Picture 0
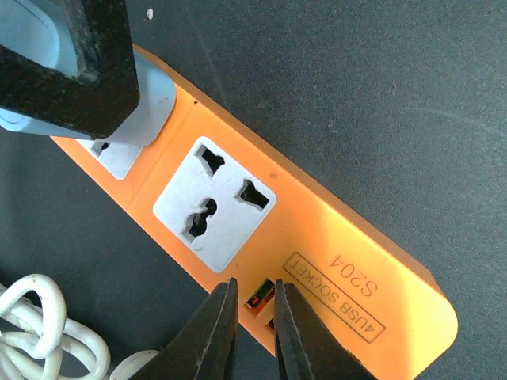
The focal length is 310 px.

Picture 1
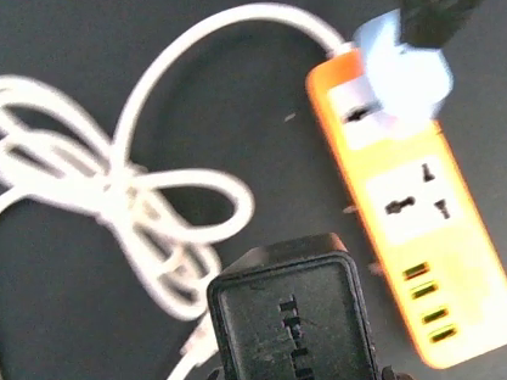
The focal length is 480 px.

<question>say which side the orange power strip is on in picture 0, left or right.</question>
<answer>right</answer>
